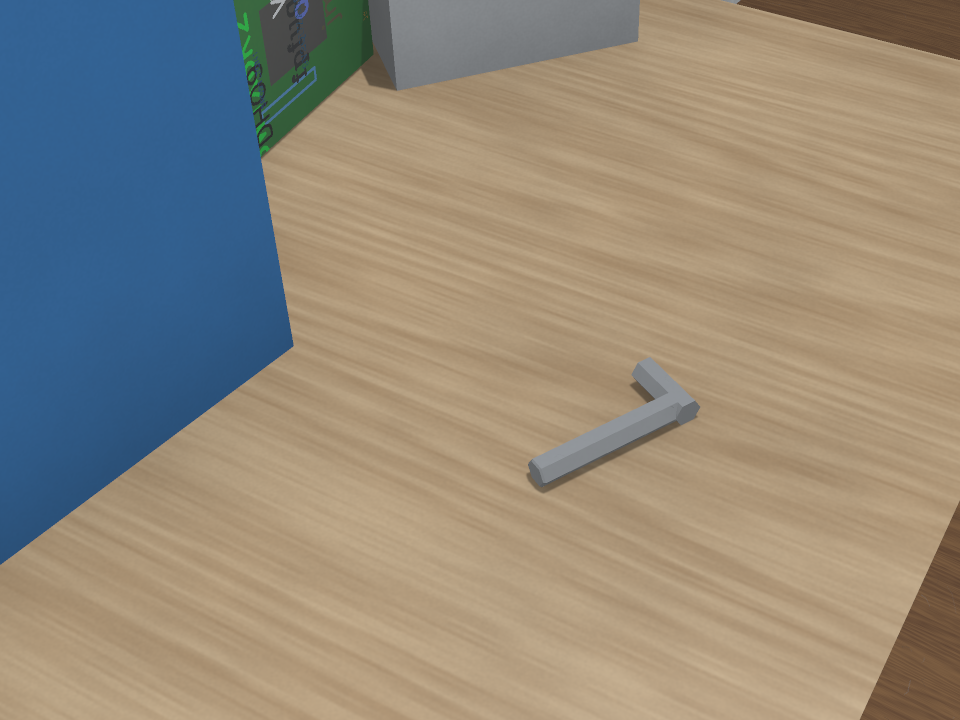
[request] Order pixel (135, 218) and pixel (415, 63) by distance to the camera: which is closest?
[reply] pixel (135, 218)
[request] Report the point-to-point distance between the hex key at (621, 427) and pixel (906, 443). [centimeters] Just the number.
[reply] 5.6
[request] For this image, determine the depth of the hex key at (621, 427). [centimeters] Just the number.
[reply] 27.7
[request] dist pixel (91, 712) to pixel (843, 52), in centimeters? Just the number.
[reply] 25.5
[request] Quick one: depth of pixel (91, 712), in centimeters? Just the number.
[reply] 24.1
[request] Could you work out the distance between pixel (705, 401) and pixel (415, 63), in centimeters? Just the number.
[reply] 13.3
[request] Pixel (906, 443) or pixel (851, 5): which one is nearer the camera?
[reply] pixel (906, 443)
